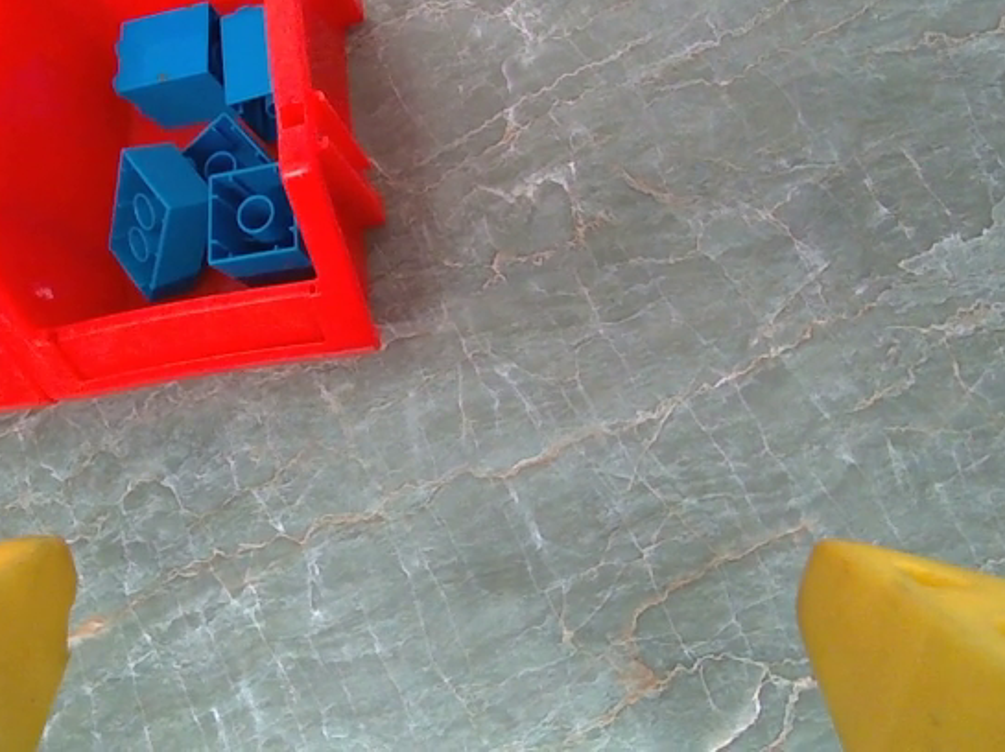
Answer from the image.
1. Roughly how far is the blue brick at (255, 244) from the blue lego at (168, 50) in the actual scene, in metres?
0.088 metres
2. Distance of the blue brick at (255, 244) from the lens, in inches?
9.8 inches
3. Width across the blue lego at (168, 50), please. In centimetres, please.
4.1 centimetres
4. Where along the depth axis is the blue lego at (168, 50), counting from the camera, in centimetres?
27.2 centimetres
